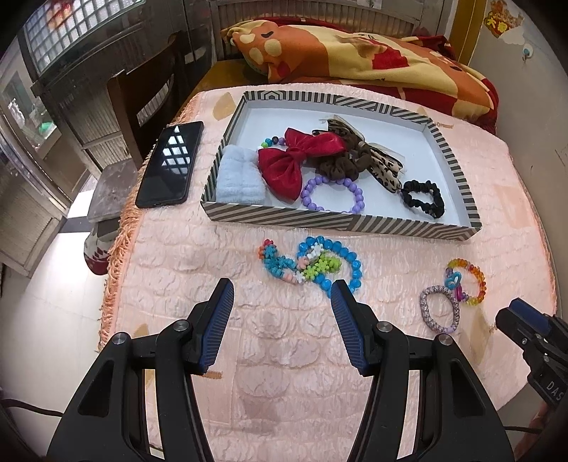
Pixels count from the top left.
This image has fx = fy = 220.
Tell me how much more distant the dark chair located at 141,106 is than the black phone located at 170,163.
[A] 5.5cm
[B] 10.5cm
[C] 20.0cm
A
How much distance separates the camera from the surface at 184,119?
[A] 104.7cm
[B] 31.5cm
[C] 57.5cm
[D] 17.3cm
B
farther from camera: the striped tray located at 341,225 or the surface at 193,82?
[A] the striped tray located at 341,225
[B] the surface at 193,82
B
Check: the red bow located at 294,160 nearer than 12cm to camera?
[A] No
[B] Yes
A
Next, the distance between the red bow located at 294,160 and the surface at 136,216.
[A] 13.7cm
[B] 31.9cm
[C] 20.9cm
C
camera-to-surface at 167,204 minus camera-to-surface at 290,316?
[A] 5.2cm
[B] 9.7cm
A
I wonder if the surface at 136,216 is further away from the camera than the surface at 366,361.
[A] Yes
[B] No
A
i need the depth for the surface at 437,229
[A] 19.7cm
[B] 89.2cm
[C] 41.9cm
A
